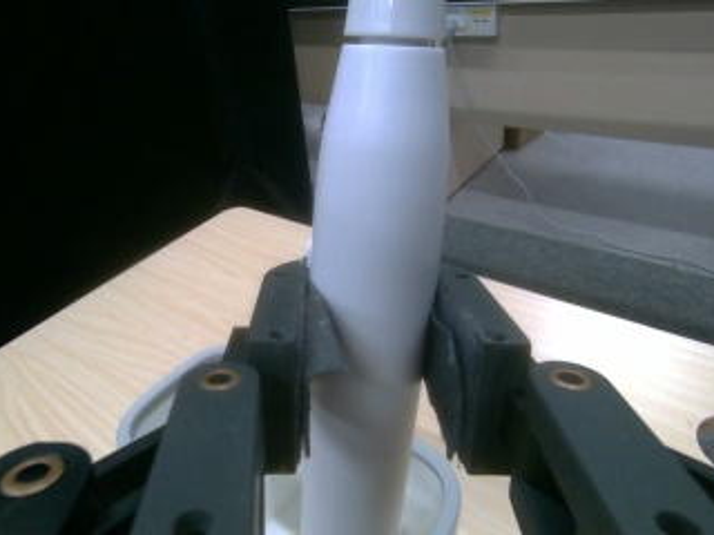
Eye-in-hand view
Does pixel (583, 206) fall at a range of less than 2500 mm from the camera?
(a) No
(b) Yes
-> b
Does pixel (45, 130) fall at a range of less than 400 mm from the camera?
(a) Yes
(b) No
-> b
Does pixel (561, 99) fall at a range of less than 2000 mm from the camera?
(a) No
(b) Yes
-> b
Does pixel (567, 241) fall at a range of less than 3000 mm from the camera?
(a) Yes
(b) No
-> a
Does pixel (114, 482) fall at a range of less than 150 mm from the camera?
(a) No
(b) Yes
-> b
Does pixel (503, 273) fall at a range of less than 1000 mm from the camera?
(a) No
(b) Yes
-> a
